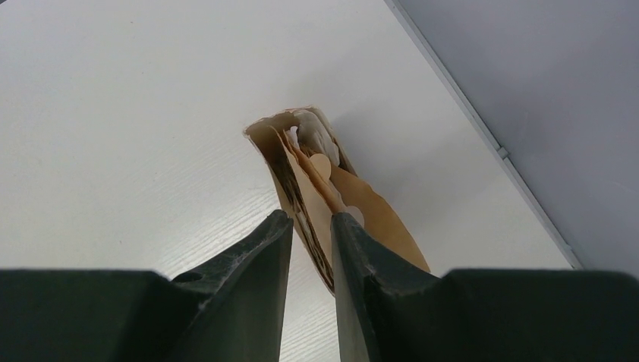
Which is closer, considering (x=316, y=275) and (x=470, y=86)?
(x=316, y=275)

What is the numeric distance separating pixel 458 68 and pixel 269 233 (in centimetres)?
36.6

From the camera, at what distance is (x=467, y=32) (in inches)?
13.70

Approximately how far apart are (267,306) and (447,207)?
0.313 m

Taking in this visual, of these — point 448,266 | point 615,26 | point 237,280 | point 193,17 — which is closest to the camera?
point 237,280

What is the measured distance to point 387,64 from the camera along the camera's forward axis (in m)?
0.372

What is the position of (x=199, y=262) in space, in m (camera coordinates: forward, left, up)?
(0.358, 0.131, -0.090)

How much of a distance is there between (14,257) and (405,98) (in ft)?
1.557

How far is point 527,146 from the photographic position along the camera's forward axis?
1.209 feet

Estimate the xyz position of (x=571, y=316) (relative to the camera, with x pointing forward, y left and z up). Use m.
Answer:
(0.031, -0.024, -0.013)

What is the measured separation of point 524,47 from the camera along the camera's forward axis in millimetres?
296

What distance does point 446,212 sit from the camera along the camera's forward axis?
36.0 cm

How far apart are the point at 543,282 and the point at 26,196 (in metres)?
0.488

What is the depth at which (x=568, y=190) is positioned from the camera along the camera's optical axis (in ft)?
1.146

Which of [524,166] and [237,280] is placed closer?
[237,280]

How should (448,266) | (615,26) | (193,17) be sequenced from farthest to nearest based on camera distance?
1. (193,17)
2. (448,266)
3. (615,26)

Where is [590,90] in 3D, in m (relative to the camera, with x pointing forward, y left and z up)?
(0.264, -0.220, 0.073)

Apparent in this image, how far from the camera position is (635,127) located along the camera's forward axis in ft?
0.817

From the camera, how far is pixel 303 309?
35.3cm

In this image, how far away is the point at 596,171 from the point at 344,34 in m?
0.290

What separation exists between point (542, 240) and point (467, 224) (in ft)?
0.274

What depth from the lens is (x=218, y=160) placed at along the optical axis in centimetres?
36.6

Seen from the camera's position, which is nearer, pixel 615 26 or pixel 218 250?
pixel 615 26
